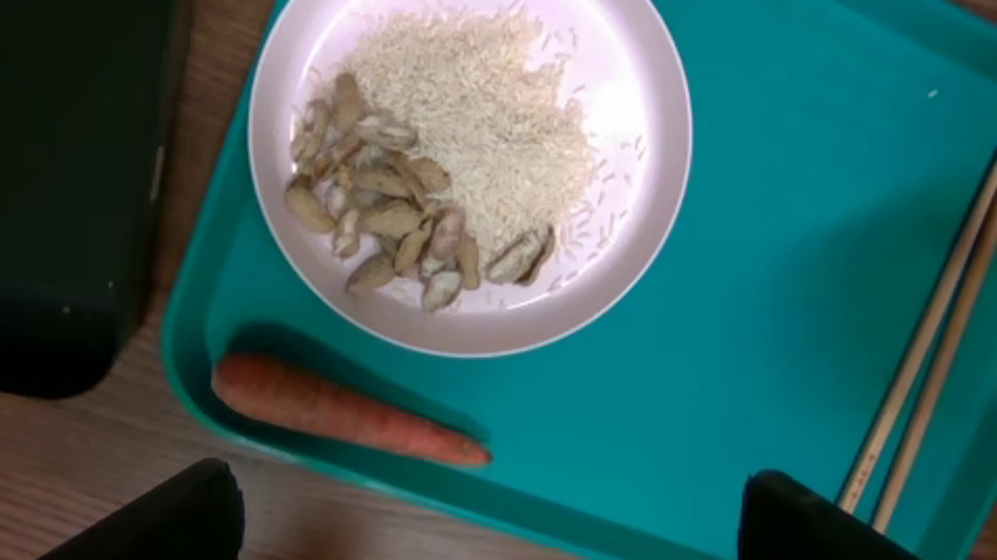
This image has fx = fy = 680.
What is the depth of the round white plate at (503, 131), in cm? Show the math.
True size ≈ 18.6 cm
Endpoints: (249, 131), (690, 131)
Size in the image = 690 − 249 = 441 px
Depth = focal length × true size ÷ size in the image = 680 × 18.6 ÷ 441 = 28.7 cm
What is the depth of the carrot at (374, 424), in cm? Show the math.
True size ≈ 12.8 cm
Endpoints: (215, 371), (488, 463)
Size in the image = √((488 − 215)² + (463 − 371)²) = 288 px
Depth = focal length × true size ÷ size in the image = 680 × 12.8 ÷ 288 = 30.2 cm
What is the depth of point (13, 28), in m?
0.28
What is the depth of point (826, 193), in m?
0.33
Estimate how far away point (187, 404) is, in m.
0.29
